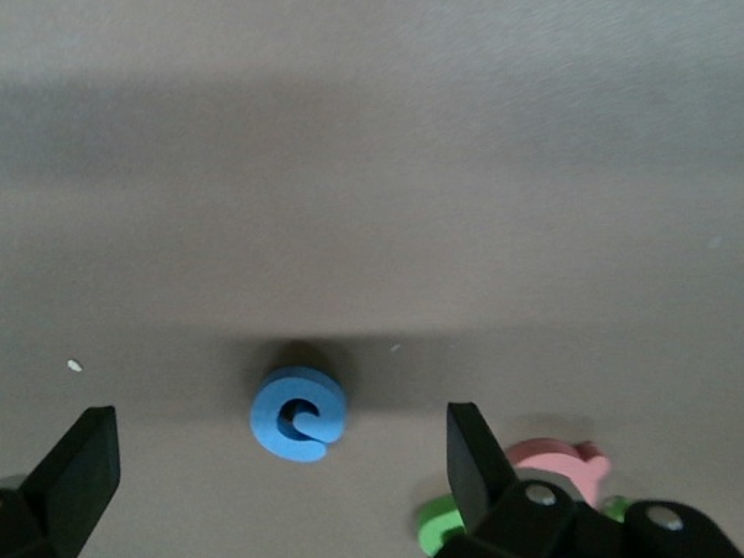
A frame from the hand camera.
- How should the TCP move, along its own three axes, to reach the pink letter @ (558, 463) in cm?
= right by 9, down by 3, forward by 2
